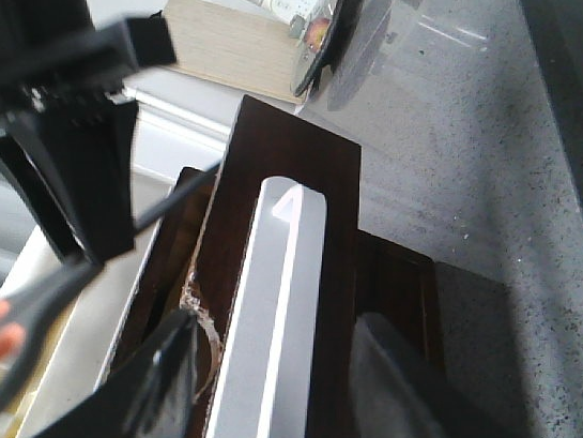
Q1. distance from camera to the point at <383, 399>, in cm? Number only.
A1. 8.9

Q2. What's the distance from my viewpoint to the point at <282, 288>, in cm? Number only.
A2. 19.7

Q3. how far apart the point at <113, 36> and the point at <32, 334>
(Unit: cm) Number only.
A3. 12.3

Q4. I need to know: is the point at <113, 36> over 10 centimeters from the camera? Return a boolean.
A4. True

